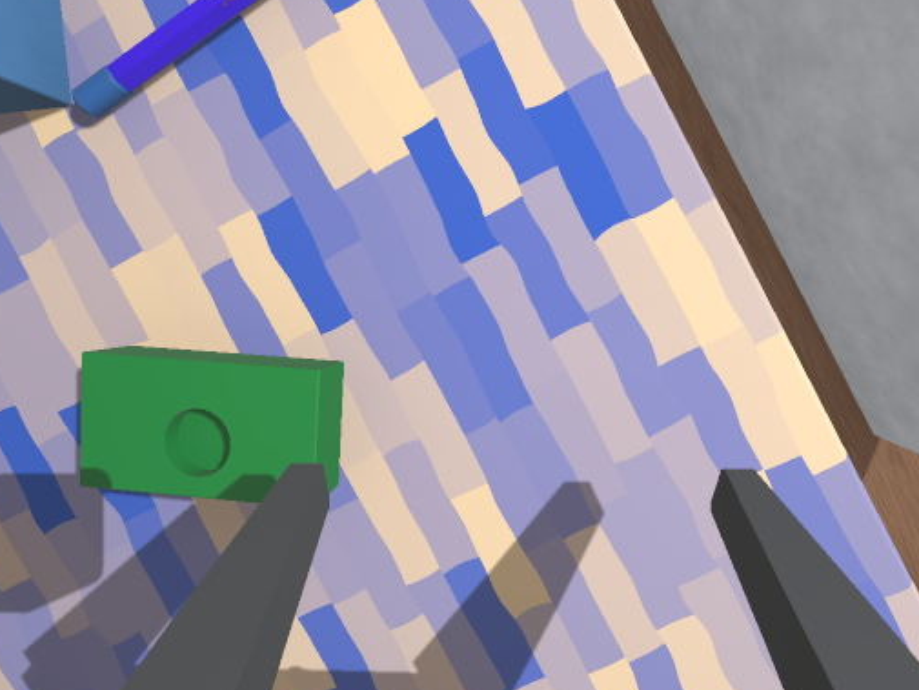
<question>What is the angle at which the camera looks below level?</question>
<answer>80°</answer>
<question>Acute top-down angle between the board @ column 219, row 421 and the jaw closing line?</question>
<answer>3°</answer>
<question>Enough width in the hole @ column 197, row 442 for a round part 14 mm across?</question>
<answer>yes</answer>
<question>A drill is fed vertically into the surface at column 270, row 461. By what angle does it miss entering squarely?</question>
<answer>0°</answer>
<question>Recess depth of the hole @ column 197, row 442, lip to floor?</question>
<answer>6 mm</answer>
